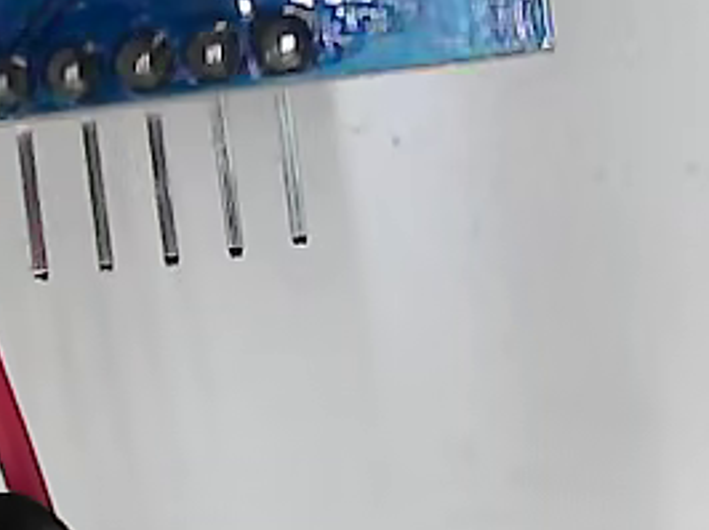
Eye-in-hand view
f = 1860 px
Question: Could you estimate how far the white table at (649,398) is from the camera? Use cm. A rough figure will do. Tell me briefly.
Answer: From the viewpoint of this photo, the white table at (649,398) is 23cm away.

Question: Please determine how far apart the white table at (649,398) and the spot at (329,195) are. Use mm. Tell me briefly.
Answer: Straight-line distance, the white table at (649,398) to the spot at (329,195): 47mm.

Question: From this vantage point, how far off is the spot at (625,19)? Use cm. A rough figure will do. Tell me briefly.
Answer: The distance from the camera to the spot at (625,19) is 22cm.

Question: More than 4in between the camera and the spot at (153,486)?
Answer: yes

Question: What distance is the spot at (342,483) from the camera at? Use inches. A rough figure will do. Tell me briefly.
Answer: The distance from the camera to the spot at (342,483) is 9in.

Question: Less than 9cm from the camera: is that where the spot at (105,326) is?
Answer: no

